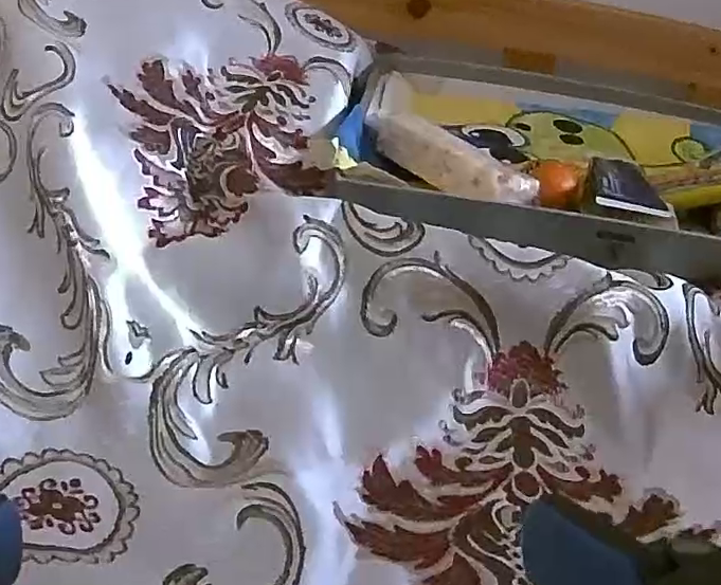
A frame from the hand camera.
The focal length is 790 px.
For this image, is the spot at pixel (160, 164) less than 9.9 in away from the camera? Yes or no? no
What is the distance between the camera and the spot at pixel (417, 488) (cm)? It's about 34.7 cm away.
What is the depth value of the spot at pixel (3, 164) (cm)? It's roughly 40.2 cm from the lens.
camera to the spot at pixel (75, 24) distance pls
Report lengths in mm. Roughly 479 mm.
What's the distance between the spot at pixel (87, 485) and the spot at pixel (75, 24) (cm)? I'd say 32.6 cm.
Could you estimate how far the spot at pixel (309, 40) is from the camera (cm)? Around 56.5 cm.
